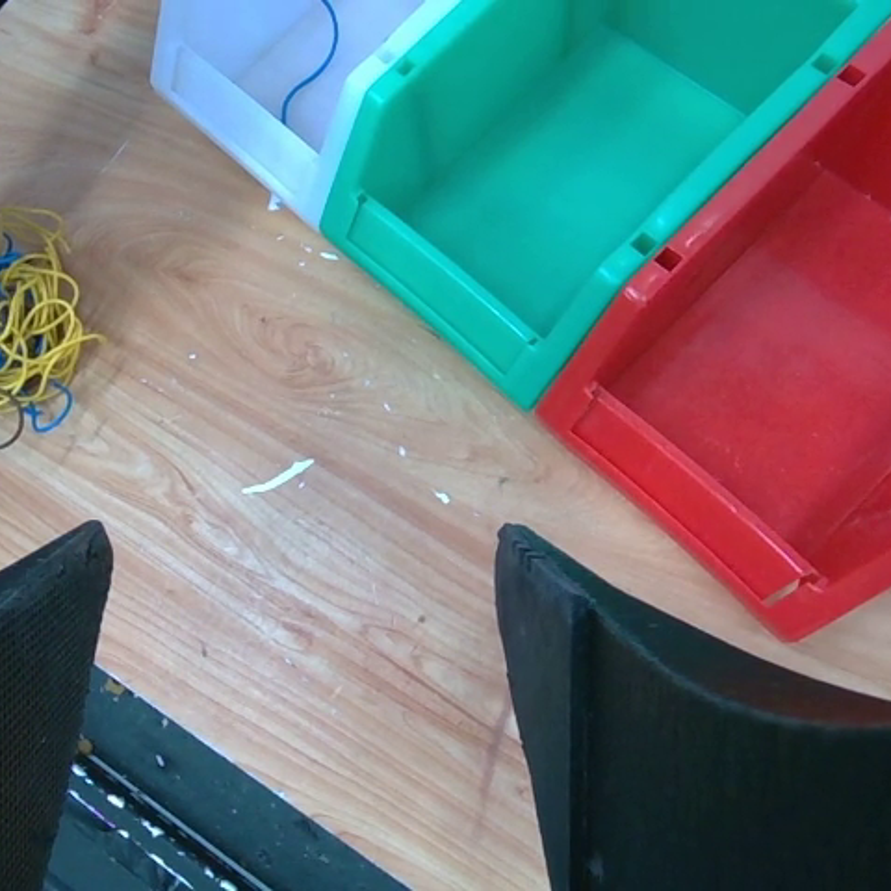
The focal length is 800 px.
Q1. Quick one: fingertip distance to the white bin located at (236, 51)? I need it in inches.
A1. 12.8in.

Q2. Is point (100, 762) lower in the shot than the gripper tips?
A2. Yes.

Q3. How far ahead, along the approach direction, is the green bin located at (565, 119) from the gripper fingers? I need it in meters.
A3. 0.265m.

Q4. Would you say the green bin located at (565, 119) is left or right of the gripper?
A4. Right.

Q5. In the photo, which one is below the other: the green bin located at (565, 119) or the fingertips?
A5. The fingertips.

